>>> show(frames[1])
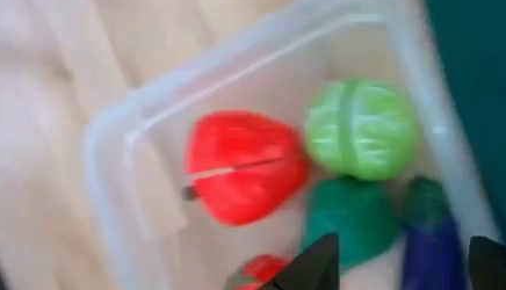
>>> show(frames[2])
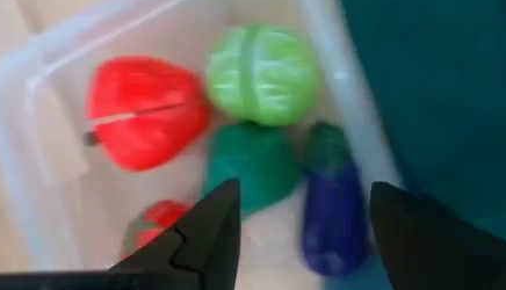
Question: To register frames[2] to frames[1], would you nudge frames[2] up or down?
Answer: Down.

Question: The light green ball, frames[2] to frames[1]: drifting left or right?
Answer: Right.

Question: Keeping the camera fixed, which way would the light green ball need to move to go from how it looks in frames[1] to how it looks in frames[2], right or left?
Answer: Left.

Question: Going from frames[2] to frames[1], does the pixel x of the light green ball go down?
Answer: No.

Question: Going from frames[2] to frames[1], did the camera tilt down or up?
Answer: Up.

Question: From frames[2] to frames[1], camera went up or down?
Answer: Up.

